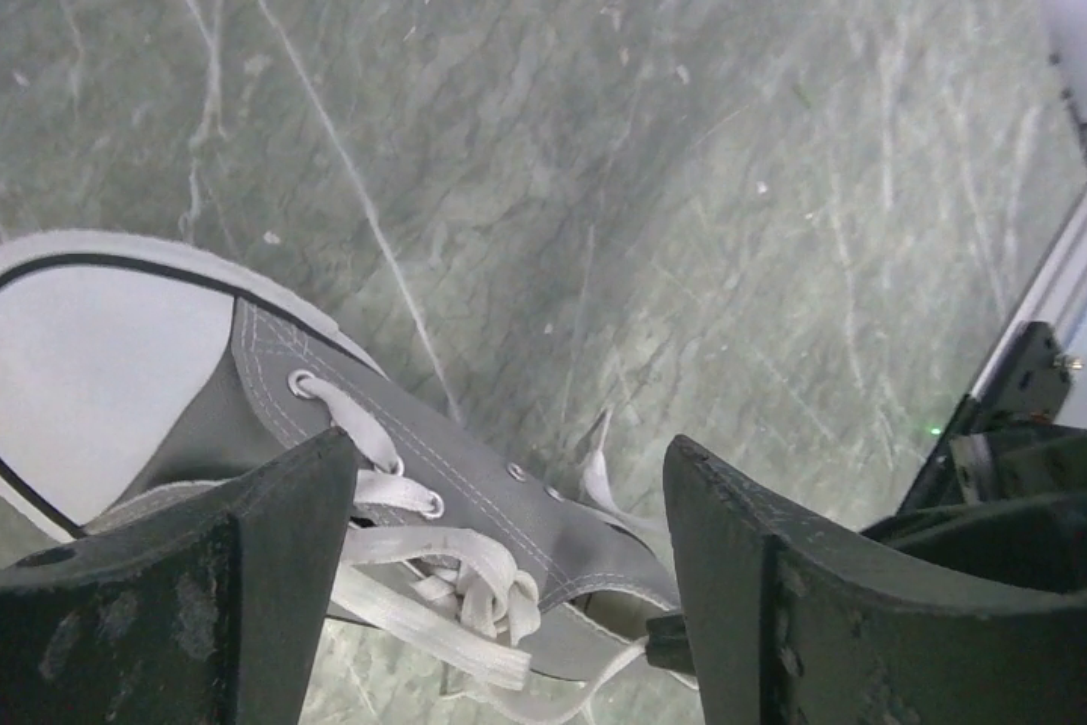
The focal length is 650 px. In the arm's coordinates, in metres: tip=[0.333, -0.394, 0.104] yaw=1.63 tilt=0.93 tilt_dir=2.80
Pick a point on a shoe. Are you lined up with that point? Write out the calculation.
Shoe: pixel (129, 369)
Spot straight below the gripper: (429, 414)
Offset right in the image ≈ -0.077 m
Offset up in the image ≈ 0.015 m
Image right, in the arm's axes = (cos(yaw), sin(yaw)) = (cos(1.63), sin(1.63)) = (-0.059, 0.998)
Image up, in the arm's axes = (-sin(yaw), cos(yaw)) = (-0.998, -0.059)
Move = offset right × image right + offset up × image up = -0.077 × (-0.059, 0.998) + 0.015 × (-0.998, -0.059) = (-0.010, -0.078) m
Goal = tip + move = (0.333, -0.394) + (-0.010, -0.078) = (0.323, -0.472) m
Distance to move = √((-0.010)² + (-0.078)²) = 0.079 m
Lined up (within 0.02 m)? 0.079 ≥ 0.02, so no
